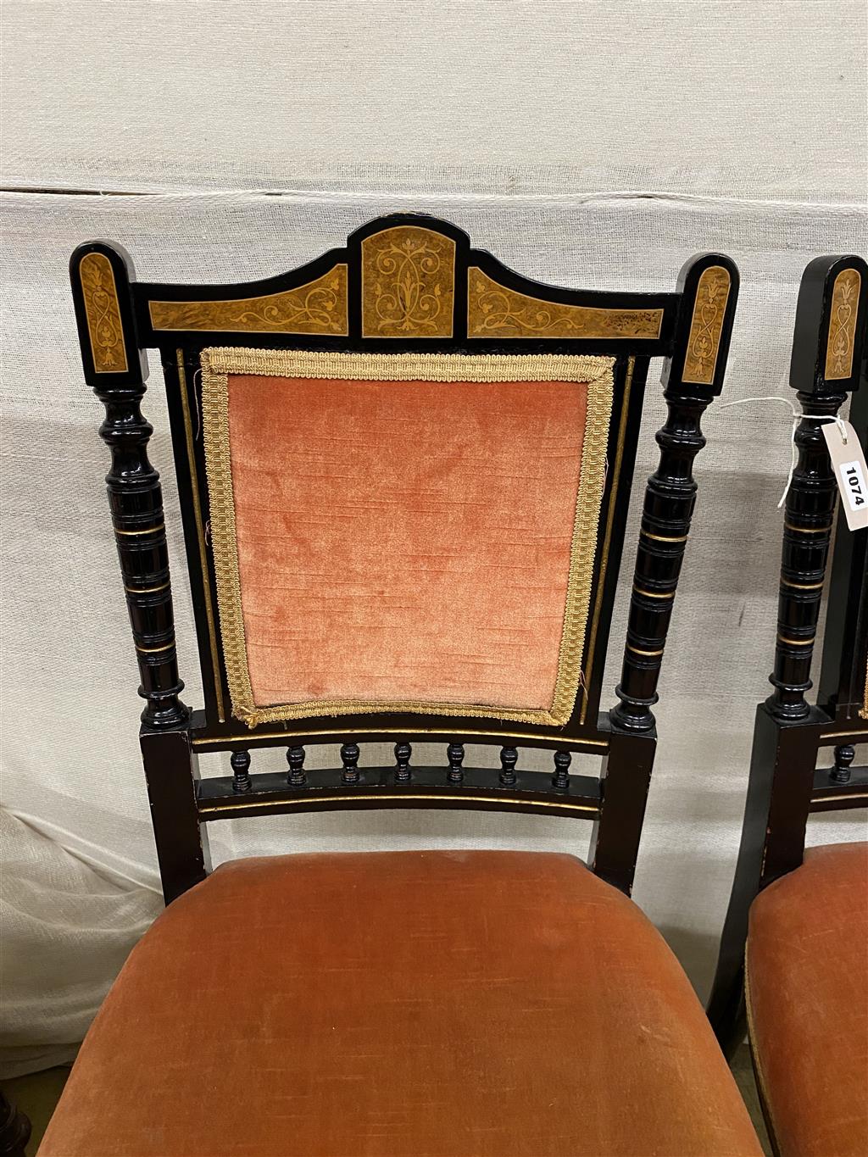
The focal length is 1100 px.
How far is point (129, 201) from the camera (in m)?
0.842
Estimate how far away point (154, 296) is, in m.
0.699
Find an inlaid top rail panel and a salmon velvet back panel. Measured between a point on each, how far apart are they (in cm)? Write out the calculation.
Inlaid top rail panel: at (410, 302), depth ≈ 71.0 cm
Salmon velvet back panel: at (403, 529), depth ≈ 77.6 cm
Difference across the image ≈ 14.4 cm
Depth difference = 77.6 − 71.0 = 6.6 cm
Total distance = √(difference across the image² + depth difference²) = √(14.4² + 6.6²) = 15.8 cm
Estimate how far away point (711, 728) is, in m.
1.054
